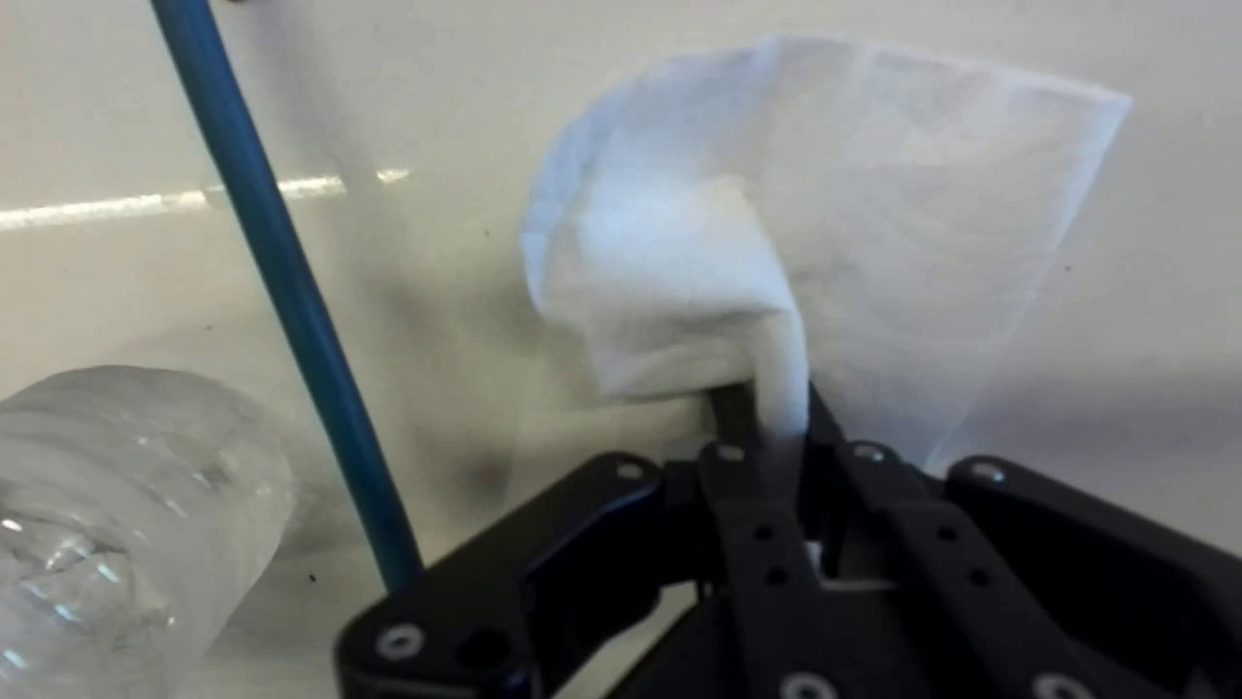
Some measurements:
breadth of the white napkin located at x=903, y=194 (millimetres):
79
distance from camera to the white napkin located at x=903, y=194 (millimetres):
153
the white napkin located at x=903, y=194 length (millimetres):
115
